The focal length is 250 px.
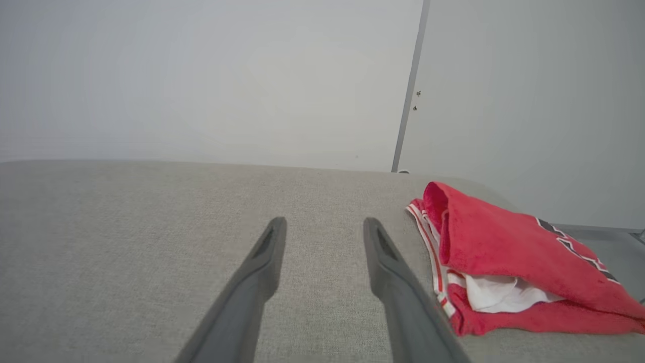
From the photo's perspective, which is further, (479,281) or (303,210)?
(303,210)

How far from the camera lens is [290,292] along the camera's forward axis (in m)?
0.230

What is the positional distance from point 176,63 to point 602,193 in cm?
132.6

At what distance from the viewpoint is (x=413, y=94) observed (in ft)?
2.208

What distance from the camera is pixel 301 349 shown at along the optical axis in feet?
0.624

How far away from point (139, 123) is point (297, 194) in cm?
53.1

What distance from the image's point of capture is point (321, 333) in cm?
20.1

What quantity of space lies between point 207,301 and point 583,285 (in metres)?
0.341

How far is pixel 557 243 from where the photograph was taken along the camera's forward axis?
254 mm

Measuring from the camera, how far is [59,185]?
389 mm

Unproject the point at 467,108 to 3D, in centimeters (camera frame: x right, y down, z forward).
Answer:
(40.8, -20.1, 69.1)

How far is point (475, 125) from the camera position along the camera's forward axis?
0.713 metres

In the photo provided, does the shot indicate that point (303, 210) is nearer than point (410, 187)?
Yes

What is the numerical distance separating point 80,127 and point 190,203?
578 millimetres

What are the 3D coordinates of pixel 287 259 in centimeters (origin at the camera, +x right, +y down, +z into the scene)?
(-3.5, 8.2, 26.1)

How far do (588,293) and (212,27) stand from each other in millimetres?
721

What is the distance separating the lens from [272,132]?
63.8 cm

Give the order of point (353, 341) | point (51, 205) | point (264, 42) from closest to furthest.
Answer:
point (353, 341)
point (51, 205)
point (264, 42)

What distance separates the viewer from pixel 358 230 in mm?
308

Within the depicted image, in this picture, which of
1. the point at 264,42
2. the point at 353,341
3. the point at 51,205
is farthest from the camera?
the point at 264,42

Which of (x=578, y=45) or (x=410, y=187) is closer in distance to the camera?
(x=410, y=187)

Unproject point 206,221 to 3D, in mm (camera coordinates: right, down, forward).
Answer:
(-141, 50, 305)

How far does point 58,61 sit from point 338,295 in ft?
2.724
